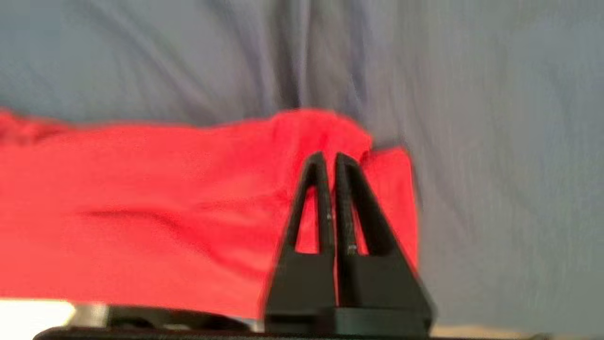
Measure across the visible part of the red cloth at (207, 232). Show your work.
True span ≈ 13.5 cm
Opposite edges: (207, 128), (208, 310)
Apparent span = √((208 - 207)² + (310 - 128)²) = 182 px
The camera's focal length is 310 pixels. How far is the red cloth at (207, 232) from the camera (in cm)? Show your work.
Distance = focal length · true span / apparent span = 310 · 13.5 / 182 = 23.0 cm
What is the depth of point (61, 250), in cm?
22.8
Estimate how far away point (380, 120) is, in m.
0.221
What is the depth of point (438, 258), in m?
0.228
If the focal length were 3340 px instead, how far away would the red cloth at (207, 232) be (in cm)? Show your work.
Distance = focal length · true span / apparent span = 3340 · 13.5 / 182 = 247.7 cm
